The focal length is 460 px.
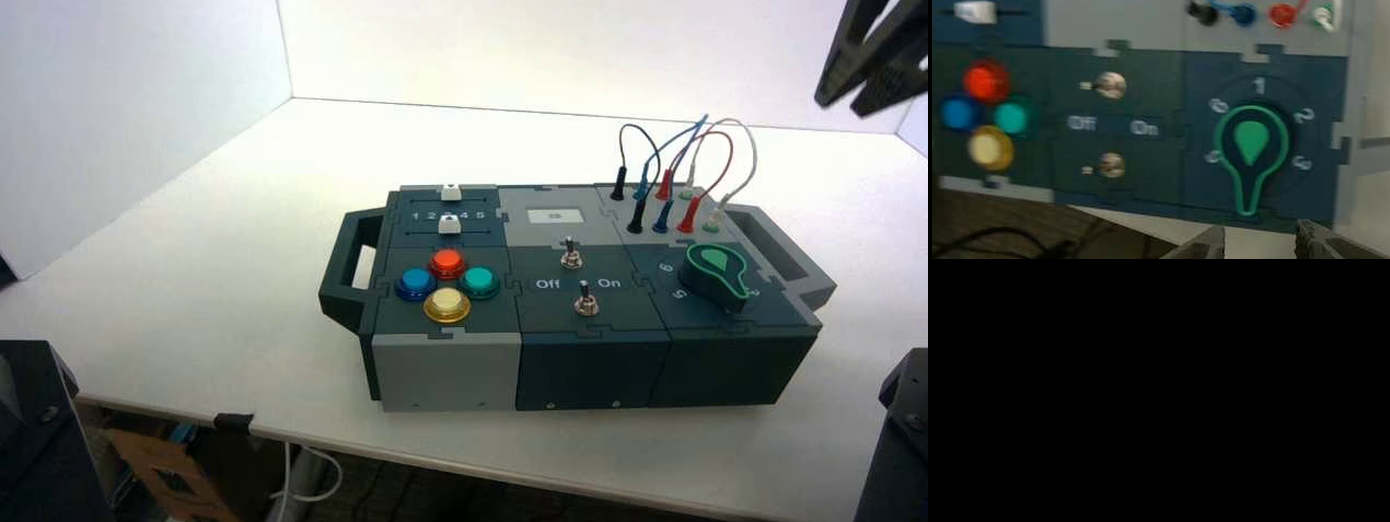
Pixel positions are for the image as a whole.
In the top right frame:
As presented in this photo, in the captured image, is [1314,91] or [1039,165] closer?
[1314,91]

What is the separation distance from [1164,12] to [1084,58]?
0.064 meters

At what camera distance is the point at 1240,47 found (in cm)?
27.2

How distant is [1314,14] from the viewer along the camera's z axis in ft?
0.817

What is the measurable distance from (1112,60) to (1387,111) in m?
0.197

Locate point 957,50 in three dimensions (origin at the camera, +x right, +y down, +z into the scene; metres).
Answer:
(-0.142, -0.056, 0.356)

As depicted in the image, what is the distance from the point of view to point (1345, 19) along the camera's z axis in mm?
245

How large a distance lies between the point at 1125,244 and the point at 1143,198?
579 millimetres

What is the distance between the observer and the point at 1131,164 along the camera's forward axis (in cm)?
31.2

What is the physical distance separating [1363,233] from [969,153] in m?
0.306

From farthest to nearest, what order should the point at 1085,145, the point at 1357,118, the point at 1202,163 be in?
the point at 1085,145 > the point at 1202,163 > the point at 1357,118

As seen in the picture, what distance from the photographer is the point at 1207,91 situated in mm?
284

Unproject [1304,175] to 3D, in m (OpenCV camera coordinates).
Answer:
(0.086, 0.027, 0.265)

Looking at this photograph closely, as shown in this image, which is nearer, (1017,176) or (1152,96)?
(1152,96)

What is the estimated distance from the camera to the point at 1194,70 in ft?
0.938

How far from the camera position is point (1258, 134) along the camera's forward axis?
253mm

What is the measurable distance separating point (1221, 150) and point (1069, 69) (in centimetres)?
12.3

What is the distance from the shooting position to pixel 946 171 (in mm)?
379

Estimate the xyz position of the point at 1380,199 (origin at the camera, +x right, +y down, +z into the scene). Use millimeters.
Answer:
(167, 53, 326)

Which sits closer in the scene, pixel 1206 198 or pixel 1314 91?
pixel 1314 91

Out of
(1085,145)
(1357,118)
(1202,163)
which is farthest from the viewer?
(1085,145)

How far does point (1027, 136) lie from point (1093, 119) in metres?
0.055

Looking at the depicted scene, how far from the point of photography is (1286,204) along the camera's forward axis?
27.0cm
